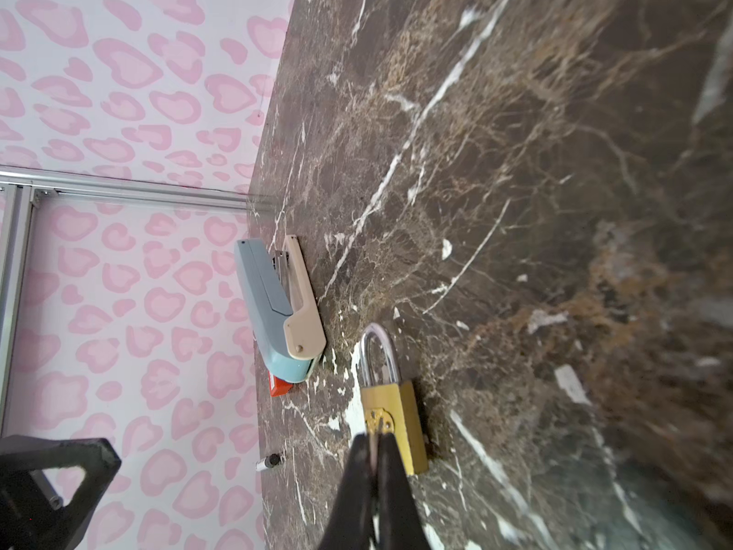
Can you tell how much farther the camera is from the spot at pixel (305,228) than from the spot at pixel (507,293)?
About 21.5 cm

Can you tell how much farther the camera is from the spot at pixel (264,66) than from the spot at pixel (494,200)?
About 35.1 cm

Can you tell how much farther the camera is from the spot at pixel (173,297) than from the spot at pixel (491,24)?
About 55.0 cm

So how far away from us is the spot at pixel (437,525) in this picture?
About 14.7 cm

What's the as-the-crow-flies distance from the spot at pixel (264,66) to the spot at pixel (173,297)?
About 47.2 cm

